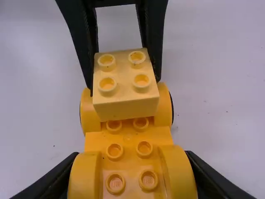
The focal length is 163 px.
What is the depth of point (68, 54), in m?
0.185
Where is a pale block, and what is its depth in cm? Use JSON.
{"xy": [124, 83], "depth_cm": 8.5}
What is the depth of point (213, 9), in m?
0.244
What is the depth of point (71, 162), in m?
0.078
